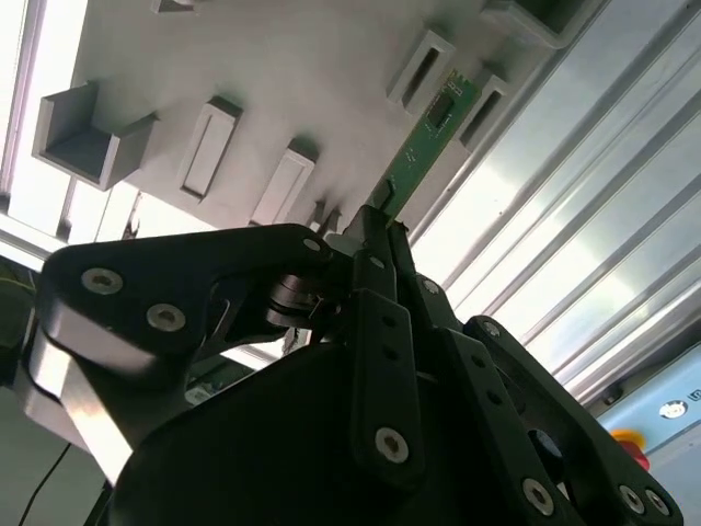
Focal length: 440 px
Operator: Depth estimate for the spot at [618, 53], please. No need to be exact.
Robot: 22cm.
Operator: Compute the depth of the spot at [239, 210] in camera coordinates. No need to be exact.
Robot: 26cm.
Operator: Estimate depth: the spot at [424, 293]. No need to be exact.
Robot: 13cm.
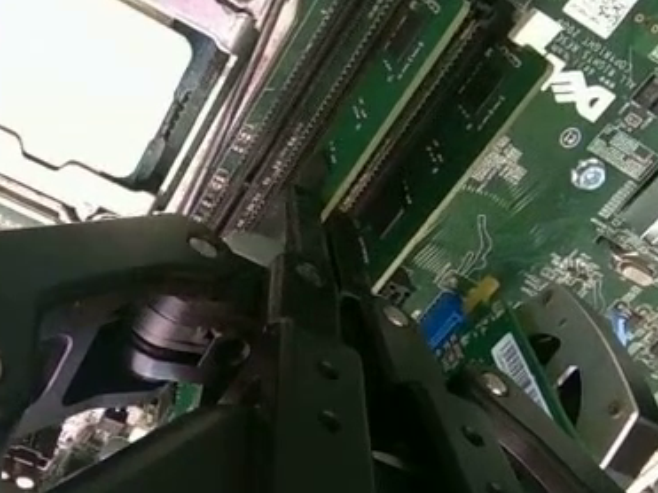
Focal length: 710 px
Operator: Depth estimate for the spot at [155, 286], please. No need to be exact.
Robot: 11cm.
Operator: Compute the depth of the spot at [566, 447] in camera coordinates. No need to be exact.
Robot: 12cm.
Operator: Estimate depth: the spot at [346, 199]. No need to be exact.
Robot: 18cm.
